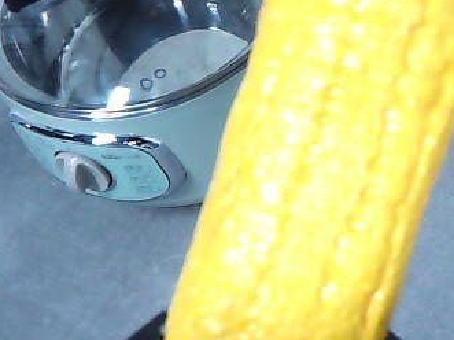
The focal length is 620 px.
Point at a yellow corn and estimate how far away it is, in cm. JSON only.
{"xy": [355, 128], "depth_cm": 9.4}
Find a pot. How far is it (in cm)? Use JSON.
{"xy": [114, 161], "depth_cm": 39.9}
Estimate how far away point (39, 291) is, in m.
0.474
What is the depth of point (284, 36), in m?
0.098
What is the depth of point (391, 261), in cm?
9.7
